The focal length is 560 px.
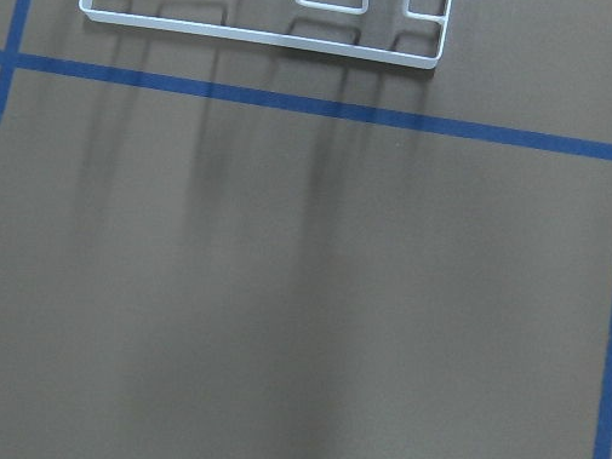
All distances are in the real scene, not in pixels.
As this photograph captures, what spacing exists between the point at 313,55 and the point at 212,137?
8.2 cm

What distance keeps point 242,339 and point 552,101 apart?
0.778 feet

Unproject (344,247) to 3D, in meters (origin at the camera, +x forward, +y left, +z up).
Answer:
(0.342, -0.023, -0.011)

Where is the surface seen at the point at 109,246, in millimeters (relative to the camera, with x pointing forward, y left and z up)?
(347, 122, -11)

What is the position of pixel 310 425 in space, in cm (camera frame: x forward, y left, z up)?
(33.6, -0.3, -11.6)

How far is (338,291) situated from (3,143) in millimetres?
235

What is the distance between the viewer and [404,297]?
1.111 feet

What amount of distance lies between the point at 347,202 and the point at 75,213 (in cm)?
17.0

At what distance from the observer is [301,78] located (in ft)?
1.144

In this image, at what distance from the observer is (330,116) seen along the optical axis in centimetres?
34.7

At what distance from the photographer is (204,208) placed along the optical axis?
0.346 metres

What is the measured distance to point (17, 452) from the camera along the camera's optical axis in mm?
342

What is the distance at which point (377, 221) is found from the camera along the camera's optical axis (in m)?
0.342

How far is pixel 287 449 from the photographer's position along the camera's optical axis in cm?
33.6

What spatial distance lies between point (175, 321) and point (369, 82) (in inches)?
7.48

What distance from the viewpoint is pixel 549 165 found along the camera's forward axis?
0.340 m

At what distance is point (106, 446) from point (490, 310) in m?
0.244

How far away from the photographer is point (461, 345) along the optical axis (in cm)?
33.6
